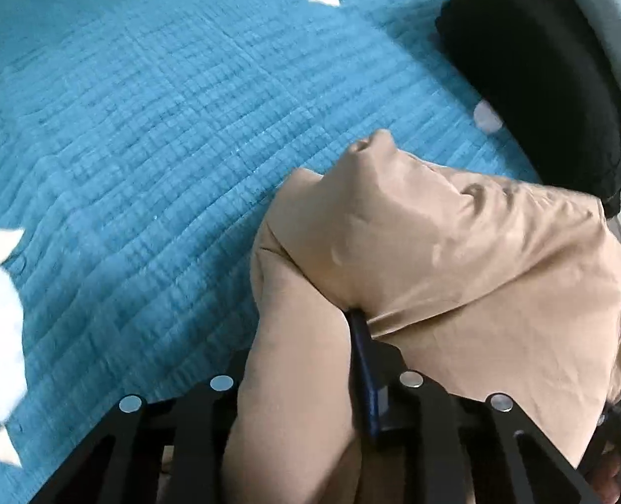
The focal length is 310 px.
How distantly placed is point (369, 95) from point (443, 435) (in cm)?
24.1

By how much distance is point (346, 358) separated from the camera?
91 mm

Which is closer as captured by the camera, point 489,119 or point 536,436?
point 536,436

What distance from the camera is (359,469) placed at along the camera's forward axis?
0.07 m

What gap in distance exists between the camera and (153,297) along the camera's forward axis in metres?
0.15

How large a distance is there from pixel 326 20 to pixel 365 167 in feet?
0.77

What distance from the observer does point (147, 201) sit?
16.0cm

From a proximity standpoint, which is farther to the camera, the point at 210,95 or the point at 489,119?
the point at 489,119

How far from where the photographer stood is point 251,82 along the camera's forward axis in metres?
0.20

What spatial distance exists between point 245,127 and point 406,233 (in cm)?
13.4

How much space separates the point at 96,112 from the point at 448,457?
0.25m

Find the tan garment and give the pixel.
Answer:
(454, 276)

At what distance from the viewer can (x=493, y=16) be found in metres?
0.17

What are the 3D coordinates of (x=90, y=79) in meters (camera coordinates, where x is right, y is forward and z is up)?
(-0.168, 0.157, 0.130)

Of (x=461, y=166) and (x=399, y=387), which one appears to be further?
(x=461, y=166)

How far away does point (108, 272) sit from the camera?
14.5cm

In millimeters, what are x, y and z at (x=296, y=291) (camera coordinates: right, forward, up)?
(-5, 105, -14)

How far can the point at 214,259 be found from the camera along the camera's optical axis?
6.57 inches

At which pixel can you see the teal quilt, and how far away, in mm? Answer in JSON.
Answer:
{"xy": [141, 127], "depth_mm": 166}
